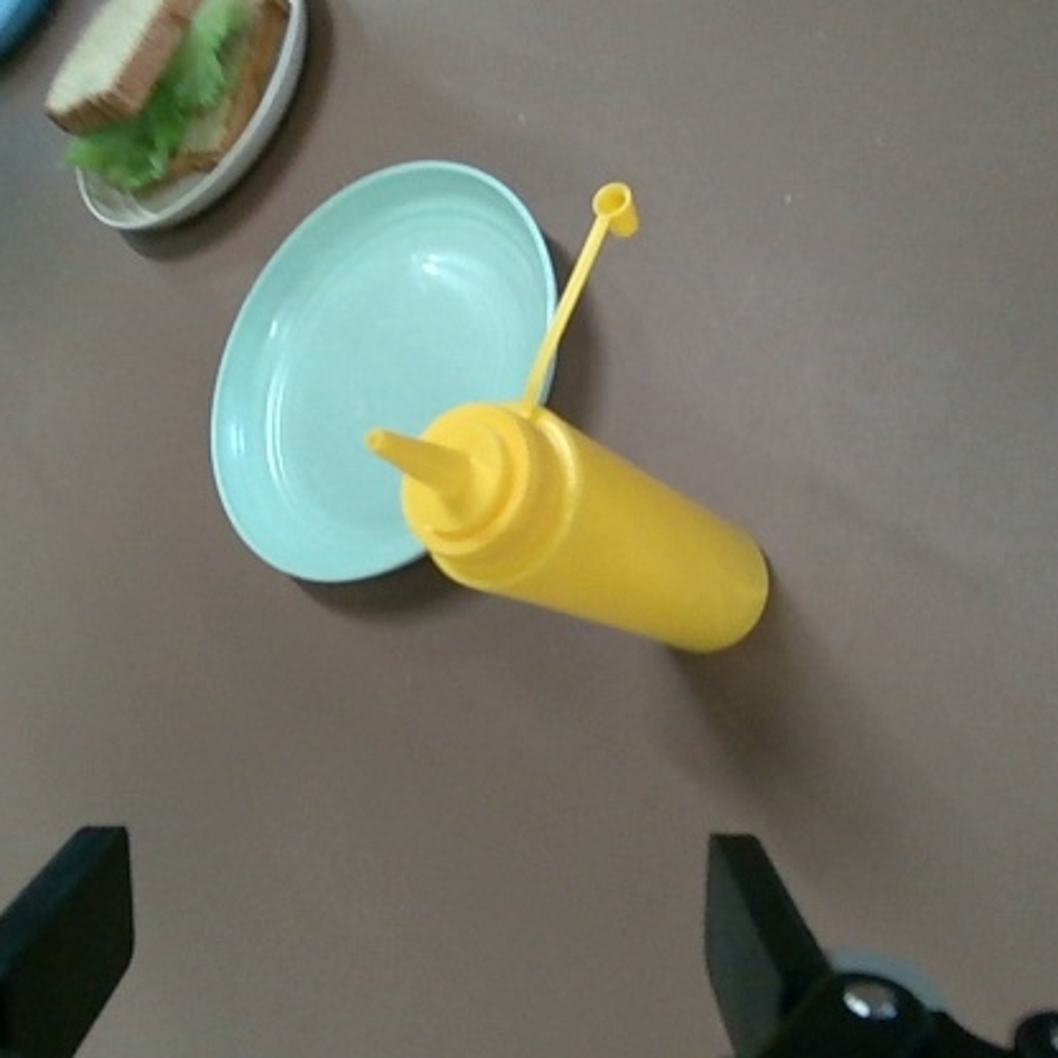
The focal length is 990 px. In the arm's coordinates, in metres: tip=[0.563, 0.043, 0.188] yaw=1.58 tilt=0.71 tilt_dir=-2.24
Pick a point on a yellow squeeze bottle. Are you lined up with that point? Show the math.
Yellow squeeze bottle: pixel (522, 504)
Where the gripper would land if lowered straight down: (778, 827)
Error right in the picture ≈ -0.007 m
Error up in the picture ≈ 0.074 m
Picture right, in the arm's axes = (cos(yaw), sin(yaw)) = (cos(1.58), sin(1.58)) = (-0.009, 1.000)
Picture up, in the arm's axes = (-sin(yaw), cos(yaw)) = (-1.000, -0.009)
Move = error right × picture right + error up × picture up = -0.007 × (-0.009, 1.000) + 0.074 × (-1.000, -0.009) = (-0.074, -0.008) m
Target = tip + move = (0.563, 0.043) + (-0.074, -0.008) = (0.489, 0.035) m
Distance to move = √((-0.074)² + (-0.008)²) = 0.074 m
Lined up (within 0.02 m)? 0.074 ≥ 0.02, so no
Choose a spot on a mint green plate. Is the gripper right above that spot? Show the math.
Mint green plate: pixel (403, 306)
Where the gripper would land if lowered straight down: (778, 827)
Error right in the picture ≈ -0.156 m
Error up in the picture ≈ 0.232 m
Picture right, in the arm's axes = (cos(yaw), sin(yaw)) = (cos(1.58), sin(1.58)) = (-0.009, 1.000)
Picture up, in the arm's axes = (-sin(yaw), cos(yaw)) = (-1.000, -0.009)
Move = error right × picture right + error up × picture up = -0.156 × (-0.009, 1.000) + 0.232 × (-1.000, -0.009) = (-0.231, -0.158) m
Target = tip + move = (0.563, 0.043) + (-0.231, -0.158) = (0.332, -0.115) m
Distance to move = √((-0.231)² + (-0.158)²) = 0.280 m
Lined up (within 0.02 m)? 0.280 ≥ 0.02, so no
